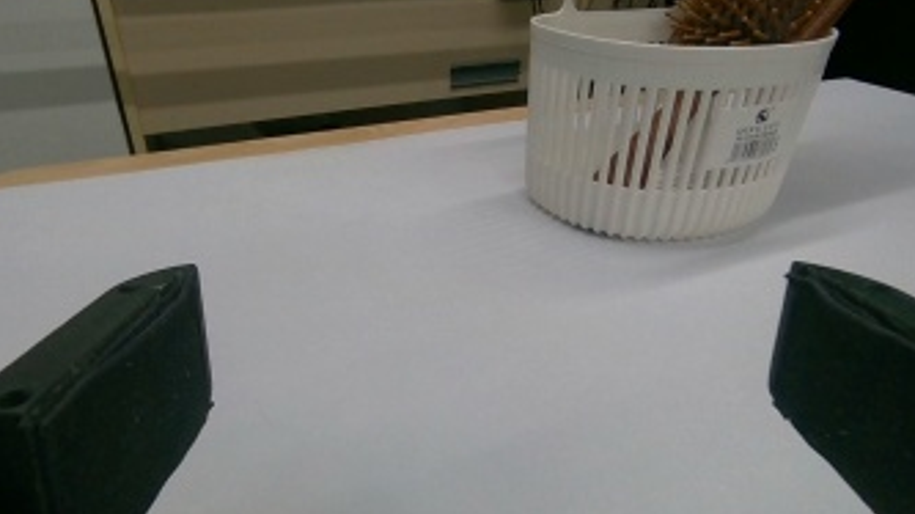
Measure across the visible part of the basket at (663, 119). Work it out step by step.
Real size ≈ 14.9 cm
Edges: (531, 43), (784, 168)
Size in the image = sqrt((784 - 531)^2 + (168 - 43)^2) = 282 px
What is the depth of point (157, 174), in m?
0.395
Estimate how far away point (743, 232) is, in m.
0.327
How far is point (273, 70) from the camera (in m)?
1.397
